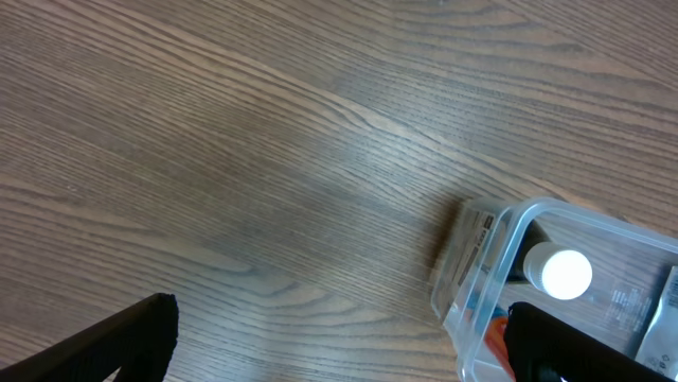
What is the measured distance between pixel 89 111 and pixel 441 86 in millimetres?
289

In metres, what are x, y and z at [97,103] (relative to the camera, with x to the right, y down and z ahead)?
(-0.195, -0.071, 0.274)

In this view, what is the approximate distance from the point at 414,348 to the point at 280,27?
30.3 centimetres

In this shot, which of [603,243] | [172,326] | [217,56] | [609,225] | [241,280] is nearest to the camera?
[172,326]

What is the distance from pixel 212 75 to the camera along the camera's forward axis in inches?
10.93

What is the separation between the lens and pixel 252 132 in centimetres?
28.5

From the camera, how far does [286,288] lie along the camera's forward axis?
30.0cm

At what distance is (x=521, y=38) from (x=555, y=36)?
0.031 metres

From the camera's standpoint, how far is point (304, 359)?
309 mm

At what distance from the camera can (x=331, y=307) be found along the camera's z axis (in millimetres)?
305

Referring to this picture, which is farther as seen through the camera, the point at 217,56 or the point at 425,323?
the point at 425,323

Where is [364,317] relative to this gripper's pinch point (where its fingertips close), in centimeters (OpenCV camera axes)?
(2.3, 7.9, 21.3)

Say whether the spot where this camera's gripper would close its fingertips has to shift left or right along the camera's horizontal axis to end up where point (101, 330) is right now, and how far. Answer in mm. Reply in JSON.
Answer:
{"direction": "left", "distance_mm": 48}

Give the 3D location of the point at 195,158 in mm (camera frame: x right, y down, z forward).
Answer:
(-120, -28, 283)

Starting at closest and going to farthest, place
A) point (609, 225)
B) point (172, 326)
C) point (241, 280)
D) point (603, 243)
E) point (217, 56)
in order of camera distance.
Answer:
point (172, 326), point (609, 225), point (217, 56), point (241, 280), point (603, 243)

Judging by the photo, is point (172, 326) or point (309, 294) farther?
point (309, 294)

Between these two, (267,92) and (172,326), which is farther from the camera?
(267,92)

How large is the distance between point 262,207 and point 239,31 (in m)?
0.144

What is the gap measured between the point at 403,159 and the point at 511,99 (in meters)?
0.108

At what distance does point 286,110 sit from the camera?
0.285 m

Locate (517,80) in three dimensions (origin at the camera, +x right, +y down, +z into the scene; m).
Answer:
(0.153, -0.097, 0.296)

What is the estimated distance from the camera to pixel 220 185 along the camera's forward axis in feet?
0.942

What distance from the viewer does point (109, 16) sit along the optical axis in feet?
0.878

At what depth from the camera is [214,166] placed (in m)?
0.285

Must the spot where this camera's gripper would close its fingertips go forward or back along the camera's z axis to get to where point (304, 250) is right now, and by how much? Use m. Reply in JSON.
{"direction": "forward", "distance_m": 0.203}

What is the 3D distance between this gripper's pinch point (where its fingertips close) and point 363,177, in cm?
20.6

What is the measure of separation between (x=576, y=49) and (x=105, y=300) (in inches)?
18.15
